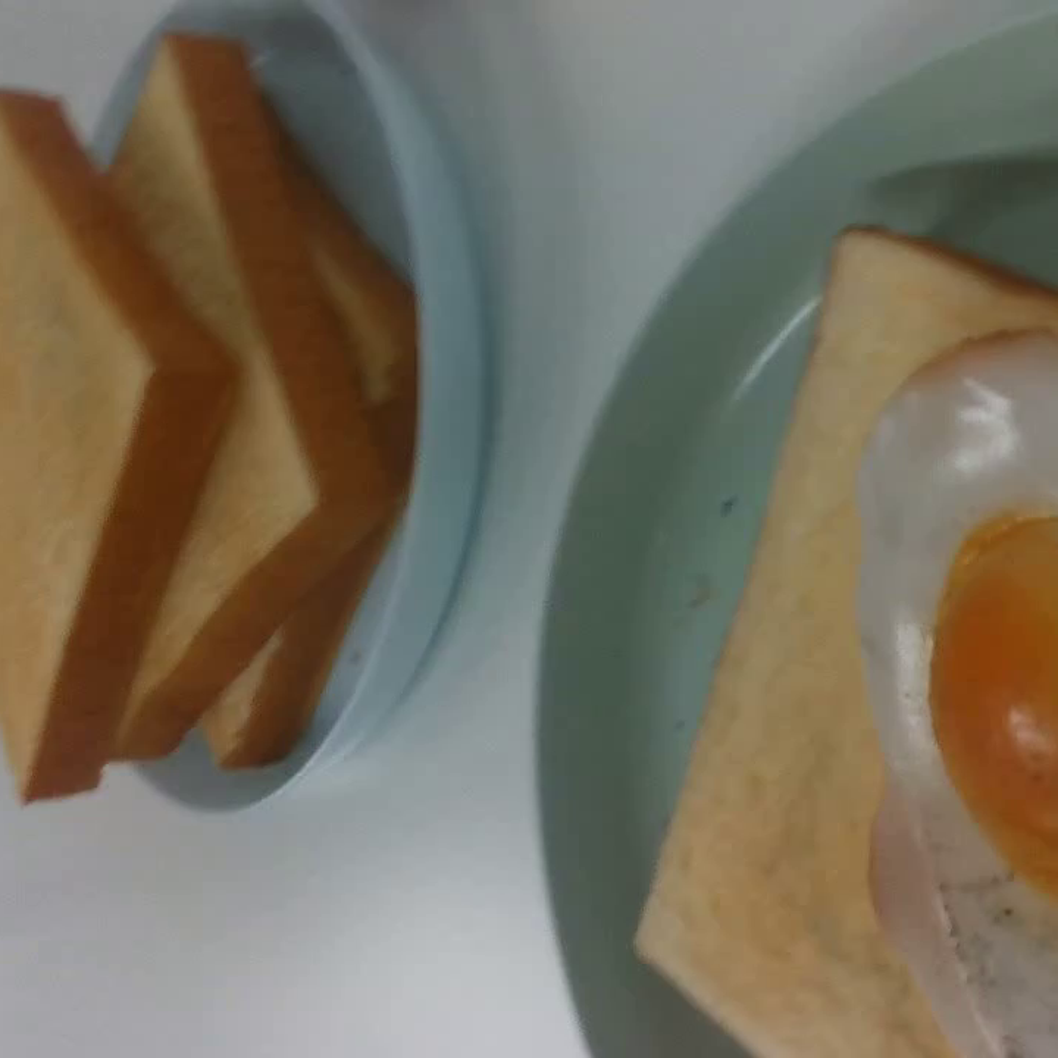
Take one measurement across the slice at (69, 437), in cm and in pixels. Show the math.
True size ≈ 12.6 cm
Edges: (5, 747), (118, 205)
Size in the image = √((118 - 5)² + (747 - 205)²) = 554 px
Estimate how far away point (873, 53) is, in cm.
20.7
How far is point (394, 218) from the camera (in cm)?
27.8
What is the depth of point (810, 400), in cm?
17.8
